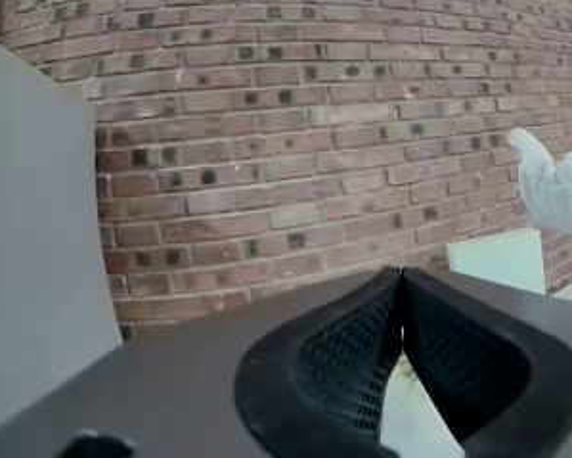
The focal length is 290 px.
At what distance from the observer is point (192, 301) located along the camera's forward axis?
29.11 inches

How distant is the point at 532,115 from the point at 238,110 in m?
0.94

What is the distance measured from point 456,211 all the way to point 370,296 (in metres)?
0.77

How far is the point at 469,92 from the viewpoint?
0.67 m

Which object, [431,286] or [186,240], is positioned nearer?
[431,286]

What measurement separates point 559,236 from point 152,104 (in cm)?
131.5

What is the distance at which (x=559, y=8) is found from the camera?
60.3 centimetres

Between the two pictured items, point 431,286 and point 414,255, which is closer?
point 431,286

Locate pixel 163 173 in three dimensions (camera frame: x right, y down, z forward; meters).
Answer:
(-0.287, -0.115, 0.693)

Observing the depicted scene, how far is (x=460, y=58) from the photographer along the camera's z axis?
65.1cm

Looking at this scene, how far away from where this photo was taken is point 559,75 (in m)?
0.66

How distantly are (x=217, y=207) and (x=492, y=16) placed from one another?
1.06 meters

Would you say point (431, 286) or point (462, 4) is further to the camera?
point (462, 4)

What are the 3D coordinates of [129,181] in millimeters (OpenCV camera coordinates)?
(-371, -92, 695)

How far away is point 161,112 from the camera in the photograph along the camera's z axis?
0.67 meters

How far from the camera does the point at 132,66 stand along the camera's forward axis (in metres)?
0.65

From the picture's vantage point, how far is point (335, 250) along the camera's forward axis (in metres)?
0.73

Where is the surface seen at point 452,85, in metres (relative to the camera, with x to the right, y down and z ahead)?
(0.469, -0.403, 0.666)

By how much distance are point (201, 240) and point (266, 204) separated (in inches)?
6.76

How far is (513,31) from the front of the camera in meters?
0.63

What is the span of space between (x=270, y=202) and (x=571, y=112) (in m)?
1.15
